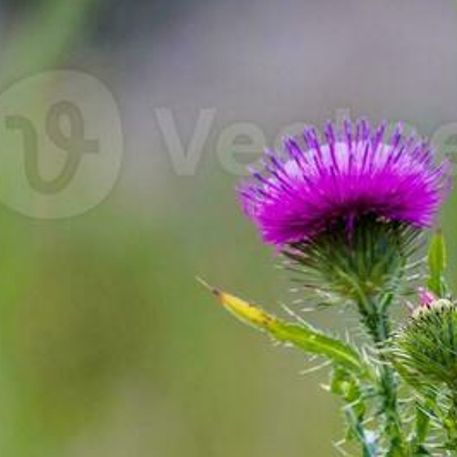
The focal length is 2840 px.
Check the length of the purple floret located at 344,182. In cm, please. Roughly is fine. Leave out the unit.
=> 3
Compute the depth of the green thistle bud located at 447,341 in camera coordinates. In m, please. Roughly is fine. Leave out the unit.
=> 0.41
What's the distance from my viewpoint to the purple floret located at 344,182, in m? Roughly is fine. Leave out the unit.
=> 0.43
